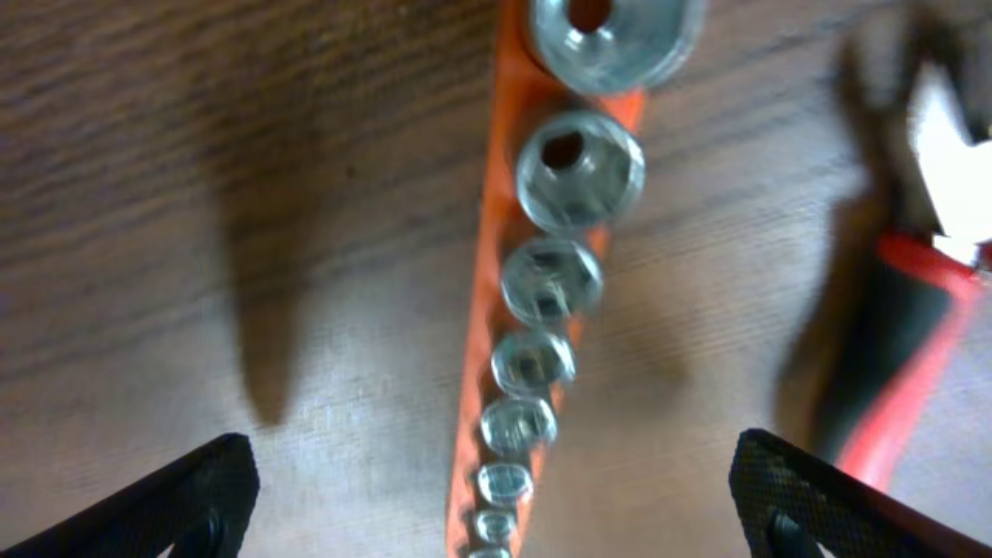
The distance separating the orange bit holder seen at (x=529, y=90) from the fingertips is 6.7cm.
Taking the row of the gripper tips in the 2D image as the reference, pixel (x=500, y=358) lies above it.
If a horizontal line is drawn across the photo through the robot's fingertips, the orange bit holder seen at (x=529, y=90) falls above it.
